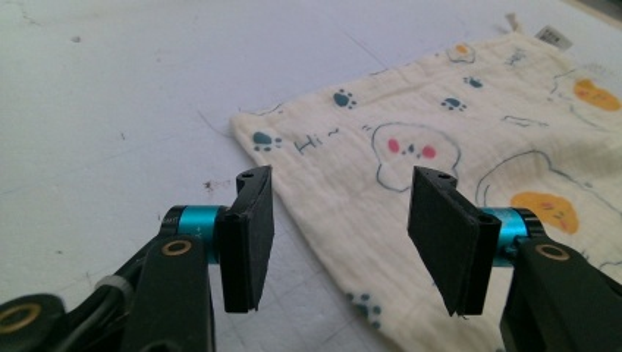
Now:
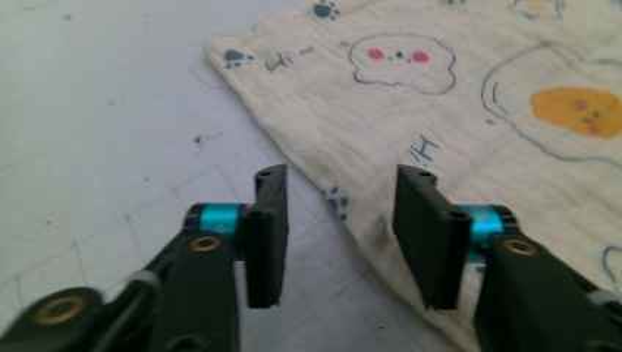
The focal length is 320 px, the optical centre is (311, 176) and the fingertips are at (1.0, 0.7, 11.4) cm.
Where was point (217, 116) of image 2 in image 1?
[226, 164]
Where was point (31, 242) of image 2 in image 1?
[41, 271]
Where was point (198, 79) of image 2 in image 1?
[208, 125]
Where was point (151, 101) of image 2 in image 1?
[163, 141]
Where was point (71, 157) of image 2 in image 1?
[82, 187]
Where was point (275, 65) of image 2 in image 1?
[304, 145]
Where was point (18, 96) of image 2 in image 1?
[24, 115]
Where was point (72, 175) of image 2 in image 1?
[84, 205]
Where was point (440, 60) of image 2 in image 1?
[446, 158]
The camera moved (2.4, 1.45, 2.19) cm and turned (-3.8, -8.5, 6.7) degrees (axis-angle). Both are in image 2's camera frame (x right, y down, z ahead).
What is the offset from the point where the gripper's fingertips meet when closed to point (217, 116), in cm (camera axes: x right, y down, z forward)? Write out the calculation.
Same point in image 1: (226, 164)
Lens distortion: small
Without the rotation = (226, 164) rotated by (3.8, 8.5, -6.7) degrees = (273, 150)
Disparity in x = 273 − 217 = 56 px
Pixels from centre = 273 − 311 = -38 px
Depth = (focal length × move right − pixels from centre × move ahead) ÷ disparity = (320 × 2.4 − (-38) × 2.19) ÷ 56 = (768 − (-83.22)) ÷ 56 = 851.22 ÷ 56 = 15.2 cm
Right of the camera = (x − centre x) × depth ÷ focal length = (217 − 311) × 15.2 ÷ 320 = -4.5 cm
Down from the camera = (y − centre y) × depth ÷ focal length = (116 − 176) × 15.2 ÷ 320 = -2.9 cm
Offset = (right, down, depth) − fingertips = (-4.5, -2.9, 15.2) − (1.0, 0.7, 11.4) = (-5.5, -3.6, 3.8) cm
Is that point where the fingertips would close? no
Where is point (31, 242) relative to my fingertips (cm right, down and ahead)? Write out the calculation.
Same point in image 1: (41, 271)
Lens distortion: small
Without the rotation = (41, 271) rotated by (3.8, 8.5, -6.7) degrees = (127, 265)
Disparity in x = 127 − 31 = 96 px
Pixels from centre = 127 − 311 = -184 px
Depth = (focal length × move right − pixels from centre × move ahead) ÷ disparity = (320 × 2.4 − (-184) × 2.19) ÷ 96 = (768 − (-402.96)) ÷ 96 = 1170.96 ÷ 96 = 12.2 cm
Right of the camera ≈ -10.8 cm
Down from the camera ≈ 2.6 cm
Offset = (right, down, depth) − fingertips = (-10.8, 2.6, 12.2) − (1.0, 0.7, 11.4) = (-11.8, 1.9, 0.8) cm
Is that point where the fingertips would close? no
